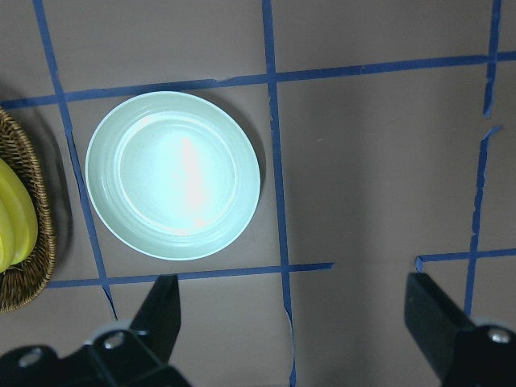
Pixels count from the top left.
[request] Find the offset of the plate at pixel (172, 172) from the fingertip point, expressed in the gripper frame. [millimetres]
[reply] Left 125 mm, up 2 mm, forward 287 mm
